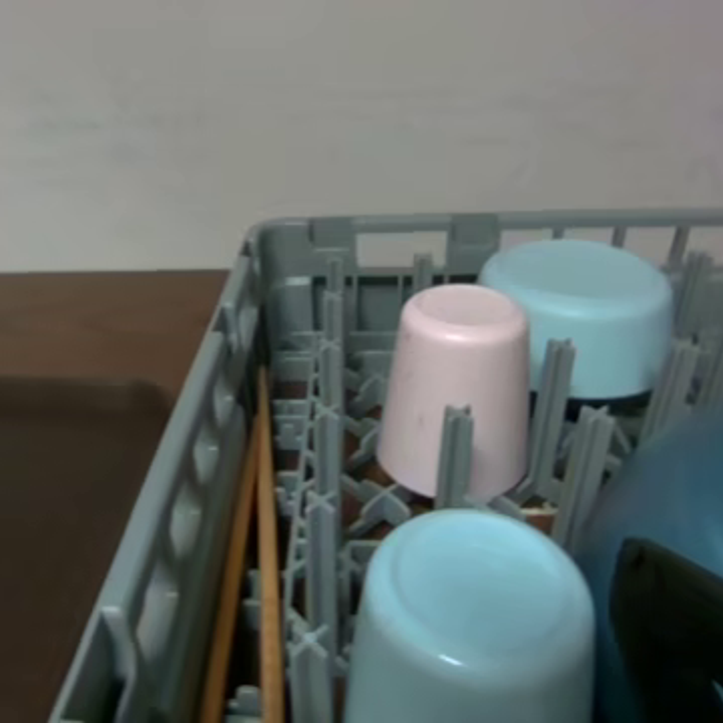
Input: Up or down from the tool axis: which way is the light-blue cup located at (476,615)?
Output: It's down in the gripper's frame.
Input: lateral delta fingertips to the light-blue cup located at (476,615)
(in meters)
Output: Estimate: 0.048 m to the right.
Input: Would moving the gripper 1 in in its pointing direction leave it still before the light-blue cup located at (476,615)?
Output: Yes
